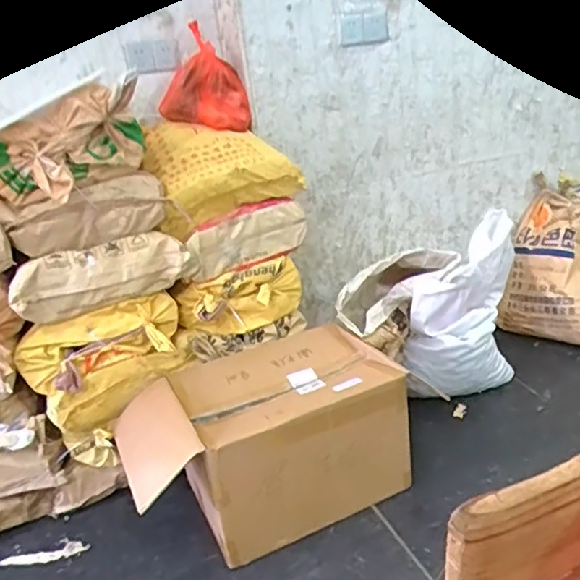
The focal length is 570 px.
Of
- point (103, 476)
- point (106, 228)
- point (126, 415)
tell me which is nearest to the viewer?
point (106, 228)

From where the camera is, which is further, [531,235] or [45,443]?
[531,235]

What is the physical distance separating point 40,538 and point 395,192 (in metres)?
1.622

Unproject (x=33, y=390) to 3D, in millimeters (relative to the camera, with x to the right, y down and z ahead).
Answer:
(-711, 278, 1588)

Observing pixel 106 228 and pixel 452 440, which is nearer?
pixel 106 228

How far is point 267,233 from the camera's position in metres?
1.637

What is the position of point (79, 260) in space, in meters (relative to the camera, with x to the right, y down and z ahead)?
(-0.532, -0.074, 1.450)

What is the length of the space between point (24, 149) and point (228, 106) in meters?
0.640

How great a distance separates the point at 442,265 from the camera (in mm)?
1894

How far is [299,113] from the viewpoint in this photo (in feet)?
5.796

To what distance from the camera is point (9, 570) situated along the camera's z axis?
1.563 metres

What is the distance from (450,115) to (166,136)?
1020 millimetres

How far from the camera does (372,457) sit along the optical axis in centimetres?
151.1

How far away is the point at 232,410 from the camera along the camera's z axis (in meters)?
1.520

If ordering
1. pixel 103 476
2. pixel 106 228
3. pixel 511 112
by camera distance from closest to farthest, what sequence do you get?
pixel 106 228, pixel 103 476, pixel 511 112

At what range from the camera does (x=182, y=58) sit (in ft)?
5.534

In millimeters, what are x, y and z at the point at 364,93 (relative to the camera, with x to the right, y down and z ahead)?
(243, -637, 1859)

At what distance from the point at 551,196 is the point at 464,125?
532 millimetres

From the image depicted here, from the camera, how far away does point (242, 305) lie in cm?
169.7

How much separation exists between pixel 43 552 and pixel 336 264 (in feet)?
4.310

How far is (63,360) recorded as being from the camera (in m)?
1.546

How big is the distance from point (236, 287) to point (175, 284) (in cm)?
18.9

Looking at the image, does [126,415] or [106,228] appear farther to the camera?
[126,415]
